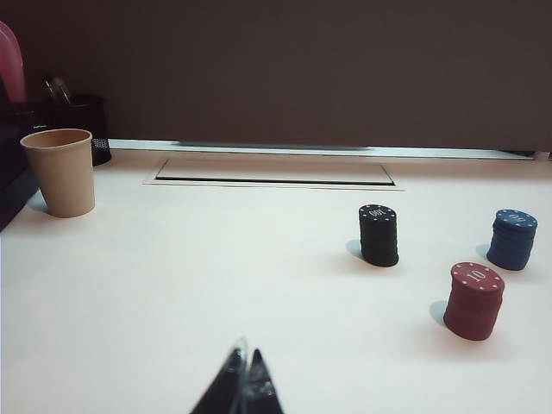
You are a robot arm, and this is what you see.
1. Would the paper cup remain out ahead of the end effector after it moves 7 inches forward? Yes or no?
Yes
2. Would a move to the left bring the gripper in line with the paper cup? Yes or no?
Yes
